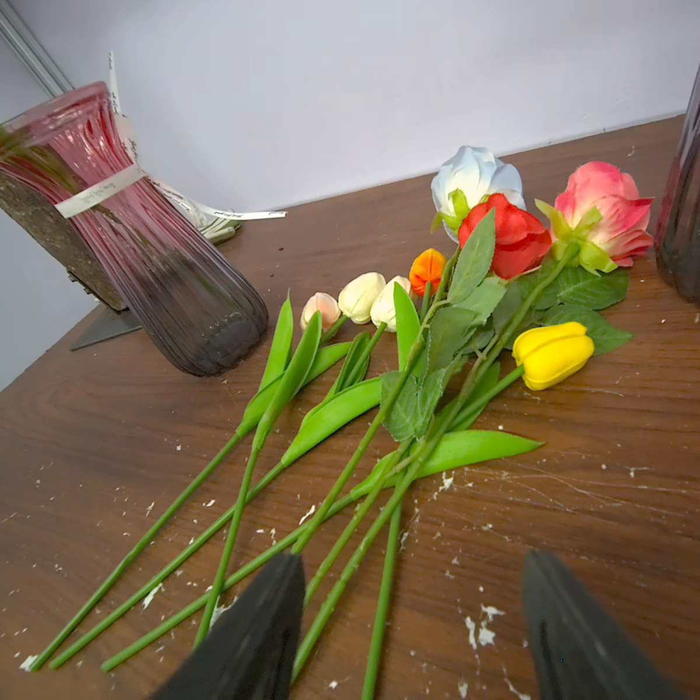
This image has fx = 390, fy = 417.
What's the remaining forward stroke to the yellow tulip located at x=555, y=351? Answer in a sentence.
Measured along the approach axis, the fingertips are short of the yellow tulip located at x=555, y=351 by 141 millimeters.
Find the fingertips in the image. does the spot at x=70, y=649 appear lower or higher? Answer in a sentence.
The spot at x=70, y=649 is lower in the image.
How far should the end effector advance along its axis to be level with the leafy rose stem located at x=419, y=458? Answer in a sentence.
The axial distance from the jaws to the leafy rose stem located at x=419, y=458 is 116 millimeters.
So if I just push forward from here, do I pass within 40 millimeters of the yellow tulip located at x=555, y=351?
No.
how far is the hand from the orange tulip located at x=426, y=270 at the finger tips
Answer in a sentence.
Measured at the fingertips, my distance to the orange tulip located at x=426, y=270 is 257 millimeters.
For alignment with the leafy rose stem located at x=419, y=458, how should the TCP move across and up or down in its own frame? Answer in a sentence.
The alignment correction needed for the leafy rose stem located at x=419, y=458 in gripper coordinates is 13 millimeters right and 66 millimeters down.
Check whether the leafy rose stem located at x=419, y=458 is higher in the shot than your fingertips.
Yes.
